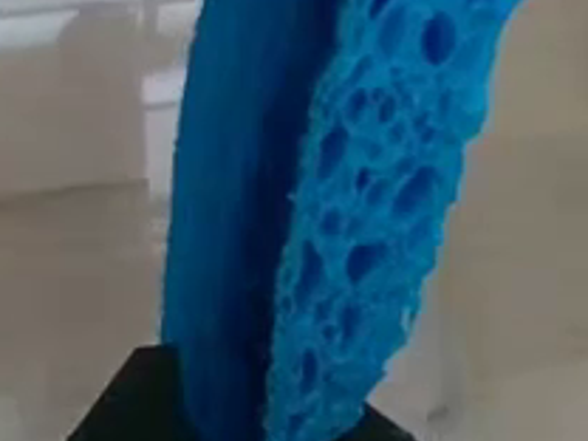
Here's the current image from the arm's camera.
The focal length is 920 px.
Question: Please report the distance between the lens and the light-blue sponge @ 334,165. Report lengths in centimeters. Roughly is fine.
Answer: 7 cm, roughly.

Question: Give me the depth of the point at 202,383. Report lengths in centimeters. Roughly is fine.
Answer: Its depth is about 8 cm.

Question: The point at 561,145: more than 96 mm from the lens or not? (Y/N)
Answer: Y

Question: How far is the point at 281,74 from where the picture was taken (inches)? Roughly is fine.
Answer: Roughly 3 in.

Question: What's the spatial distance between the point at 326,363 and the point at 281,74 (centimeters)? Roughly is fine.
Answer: Approximately 2 cm.

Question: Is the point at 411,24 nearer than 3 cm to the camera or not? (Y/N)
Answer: N

